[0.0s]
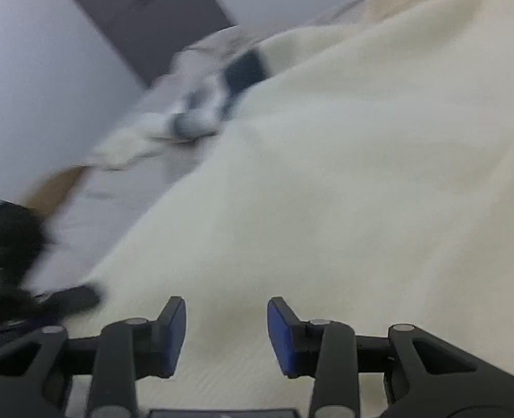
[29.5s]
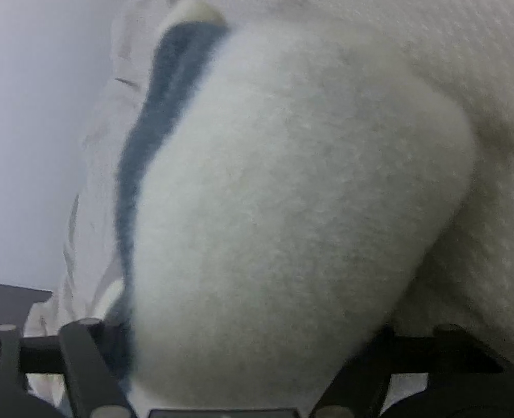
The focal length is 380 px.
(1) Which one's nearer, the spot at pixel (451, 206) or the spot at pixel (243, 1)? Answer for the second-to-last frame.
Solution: spot at pixel (451, 206)
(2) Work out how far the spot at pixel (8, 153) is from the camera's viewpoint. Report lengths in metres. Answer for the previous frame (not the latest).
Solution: 1.73
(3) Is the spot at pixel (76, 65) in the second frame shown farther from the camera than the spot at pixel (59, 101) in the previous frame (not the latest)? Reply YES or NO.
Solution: NO
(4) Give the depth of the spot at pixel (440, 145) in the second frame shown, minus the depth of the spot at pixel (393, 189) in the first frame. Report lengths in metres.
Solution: -0.16
